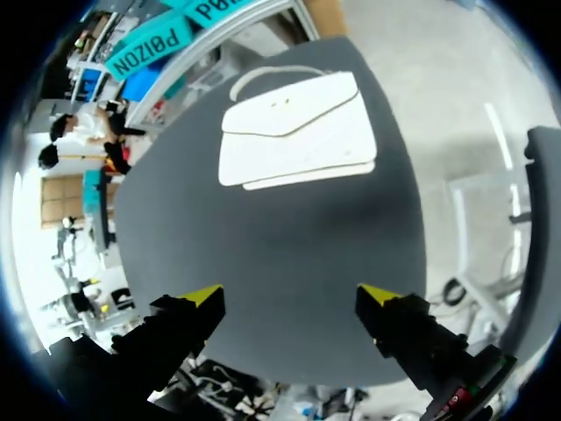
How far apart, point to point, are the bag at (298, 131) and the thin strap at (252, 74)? 197 millimetres
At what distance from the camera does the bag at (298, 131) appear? 195 millimetres
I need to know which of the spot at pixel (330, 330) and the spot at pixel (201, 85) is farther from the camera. the spot at pixel (201, 85)
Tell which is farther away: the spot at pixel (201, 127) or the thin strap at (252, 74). the spot at pixel (201, 127)
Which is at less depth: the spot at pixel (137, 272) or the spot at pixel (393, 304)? the spot at pixel (393, 304)
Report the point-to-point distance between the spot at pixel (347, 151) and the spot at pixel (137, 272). 851 millimetres
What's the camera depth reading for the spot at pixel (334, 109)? 178 millimetres
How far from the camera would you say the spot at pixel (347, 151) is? 177 millimetres
